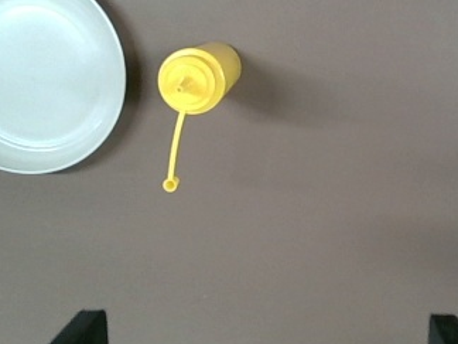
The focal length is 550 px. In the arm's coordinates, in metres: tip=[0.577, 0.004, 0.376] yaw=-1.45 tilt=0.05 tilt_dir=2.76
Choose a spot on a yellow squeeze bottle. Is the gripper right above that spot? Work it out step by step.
Yellow squeeze bottle: at (197, 75)
Going straight down, the gripper lands at: (303, 126)
Offset right in the image ≈ -0.070 m
Offset up in the image ≈ 0.061 m
Image right, in the arm's axes = (cos(yaw), sin(yaw)) = (cos(-1.45), sin(-1.45)) = (0.121, -0.993)
Image up, in the arm's axes = (-sin(yaw), cos(yaw)) = (0.993, 0.121)
Move = offset right × image right + offset up × image up = -0.070 × (0.121, -0.993) + 0.061 × (0.993, 0.121) = (0.052, 0.077) m
Target = tip + move = (0.577, 0.004) + (0.052, 0.077) = (0.629, 0.081) m
Distance to move = √(0.052² + 0.077²) = 0.093 m
Lined up (within 0.02 m)? 0.093 ≥ 0.02, so no
